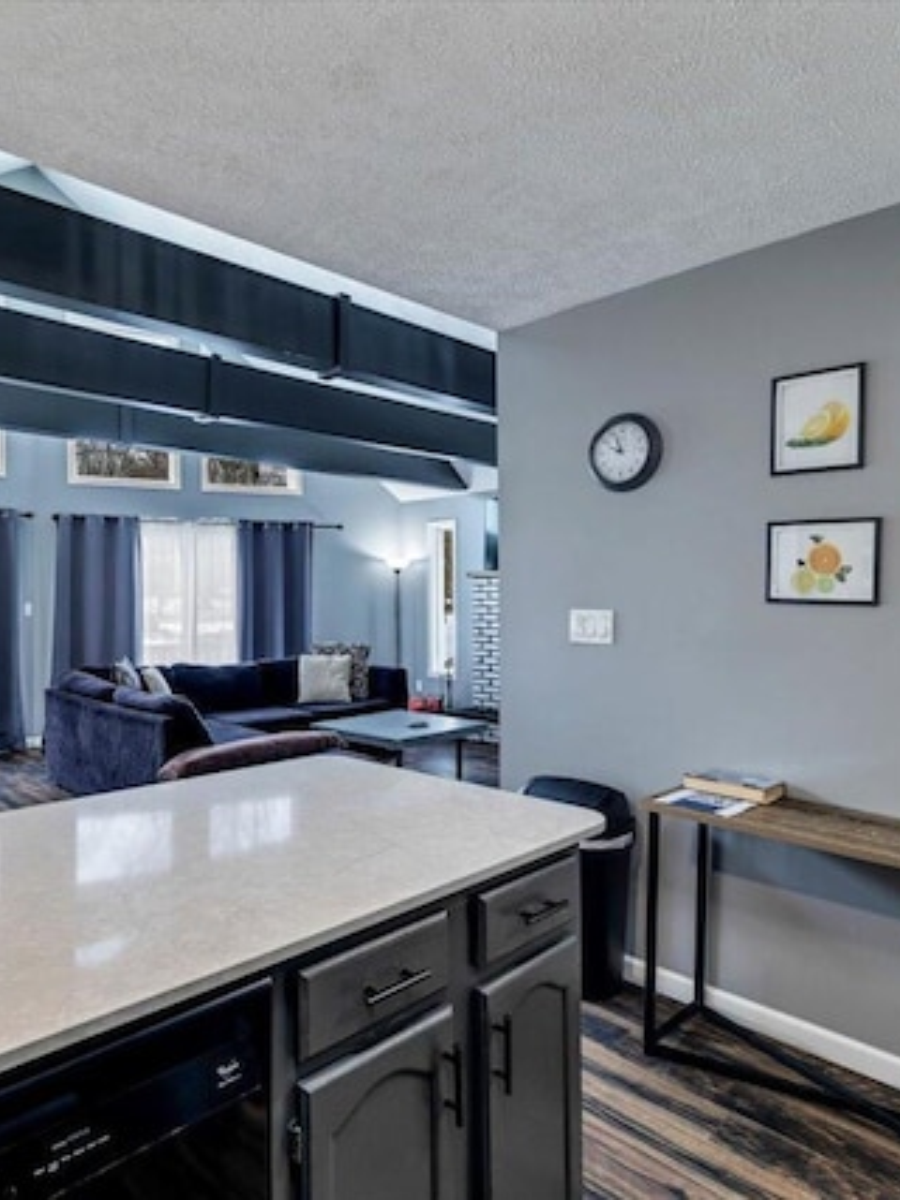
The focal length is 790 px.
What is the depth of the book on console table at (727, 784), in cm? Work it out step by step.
Endpoints: (682, 777), (785, 794)
True span ≈ 32.3 cm
Span in the image = √((785 − 682)² + (794 − 777)²) = 104 px
Distance = focal length × true span / span in the image = 790 × 32.3 / 104 = 245.4 cm
